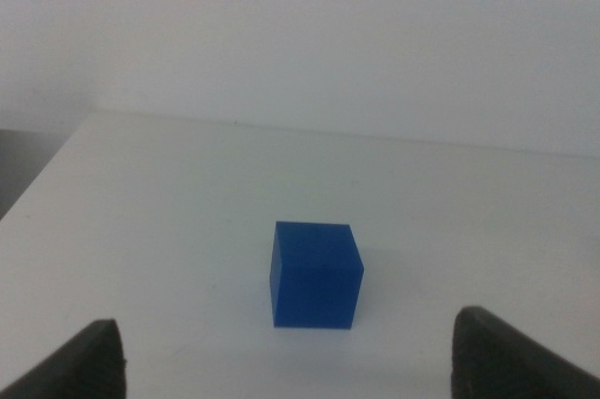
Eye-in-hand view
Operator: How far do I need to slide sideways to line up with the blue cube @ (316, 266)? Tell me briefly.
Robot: It's 2.0 centimeters right.
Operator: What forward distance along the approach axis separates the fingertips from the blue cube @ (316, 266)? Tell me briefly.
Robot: 18.3 centimeters.
